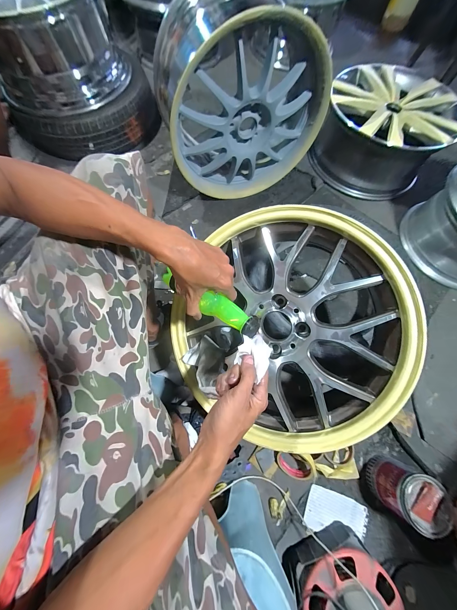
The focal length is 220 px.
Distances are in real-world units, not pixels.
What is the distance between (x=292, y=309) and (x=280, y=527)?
21.58 inches

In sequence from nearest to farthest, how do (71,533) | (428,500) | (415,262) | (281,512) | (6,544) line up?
1. (6,544)
2. (71,533)
3. (428,500)
4. (281,512)
5. (415,262)

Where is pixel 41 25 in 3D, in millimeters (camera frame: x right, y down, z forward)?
(-556, -836, 609)

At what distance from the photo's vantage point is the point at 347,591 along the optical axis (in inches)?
17.88

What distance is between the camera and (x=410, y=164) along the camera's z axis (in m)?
0.769

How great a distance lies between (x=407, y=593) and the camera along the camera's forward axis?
0.527 metres

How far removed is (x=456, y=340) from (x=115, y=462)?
0.991m

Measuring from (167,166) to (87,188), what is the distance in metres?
0.811

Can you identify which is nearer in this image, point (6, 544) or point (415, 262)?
point (6, 544)

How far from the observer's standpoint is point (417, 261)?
0.809 metres

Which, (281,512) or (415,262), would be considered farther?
(415,262)

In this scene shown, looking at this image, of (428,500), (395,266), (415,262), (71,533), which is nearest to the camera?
(71,533)

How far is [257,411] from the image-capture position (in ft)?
0.983

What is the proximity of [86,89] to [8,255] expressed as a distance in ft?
2.380

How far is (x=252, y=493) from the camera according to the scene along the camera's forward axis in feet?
1.787

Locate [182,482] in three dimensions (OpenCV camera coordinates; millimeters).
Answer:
(-54, 207, 265)

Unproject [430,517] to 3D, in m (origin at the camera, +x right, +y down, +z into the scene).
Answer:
(0.413, 0.429, 0.459)

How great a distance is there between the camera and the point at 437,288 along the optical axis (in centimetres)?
75.9

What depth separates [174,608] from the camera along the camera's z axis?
0.237m

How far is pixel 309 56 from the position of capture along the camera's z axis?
0.541 m

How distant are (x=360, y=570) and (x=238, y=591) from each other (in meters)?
0.375

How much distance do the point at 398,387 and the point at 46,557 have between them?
0.526 meters
